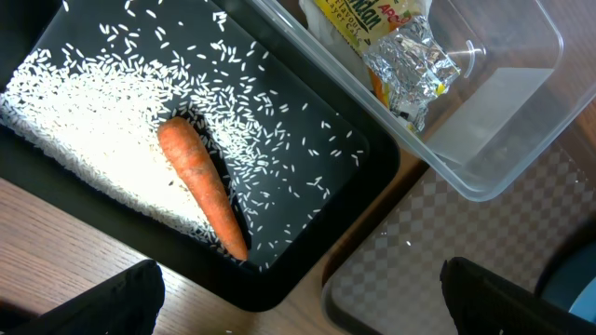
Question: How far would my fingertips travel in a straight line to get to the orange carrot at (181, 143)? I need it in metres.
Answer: That's about 0.158 m.

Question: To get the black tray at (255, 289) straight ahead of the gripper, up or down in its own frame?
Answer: The gripper should go down.

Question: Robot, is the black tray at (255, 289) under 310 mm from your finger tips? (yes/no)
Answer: yes

